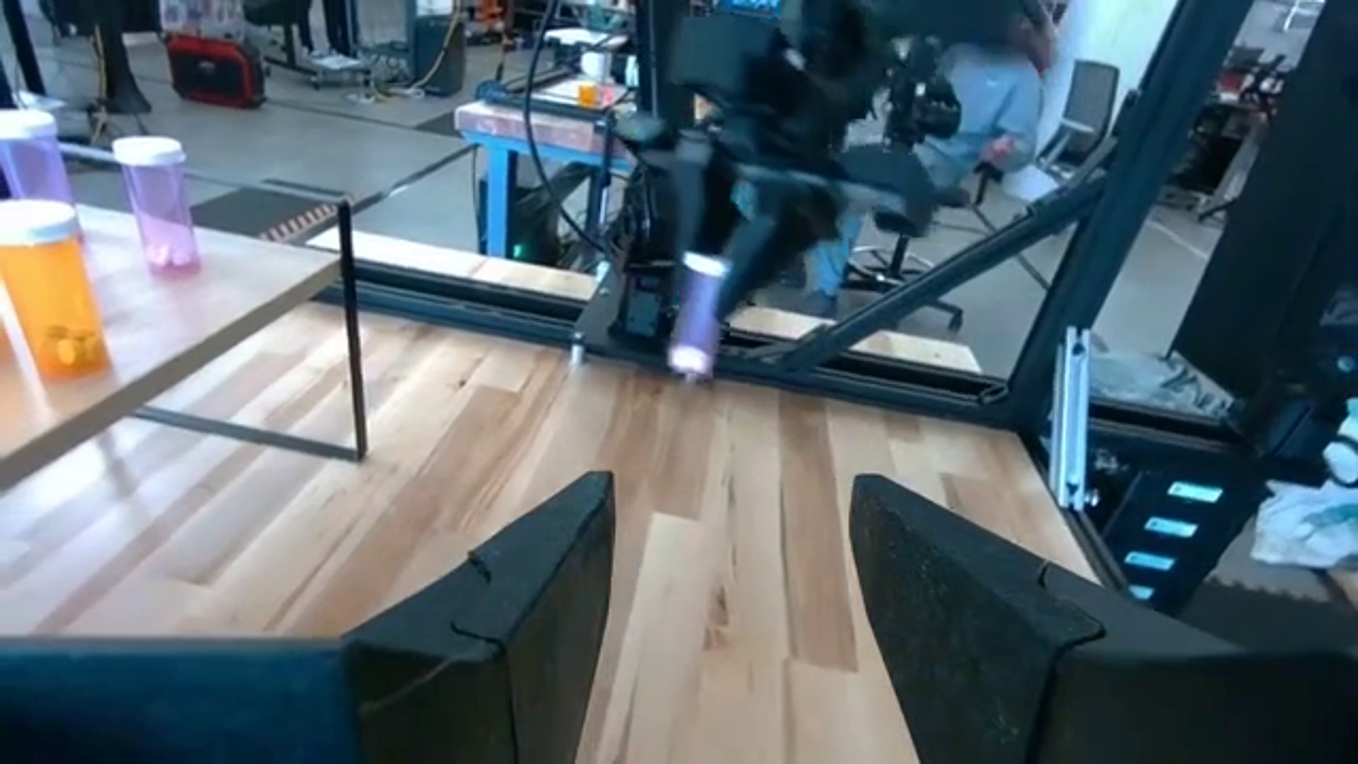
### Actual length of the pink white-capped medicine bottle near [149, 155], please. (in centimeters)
6.5 cm

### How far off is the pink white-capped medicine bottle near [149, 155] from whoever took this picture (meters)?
0.329 m

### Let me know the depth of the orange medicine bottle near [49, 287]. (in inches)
9.9 in

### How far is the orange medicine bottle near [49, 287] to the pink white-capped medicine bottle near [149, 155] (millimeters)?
109 mm

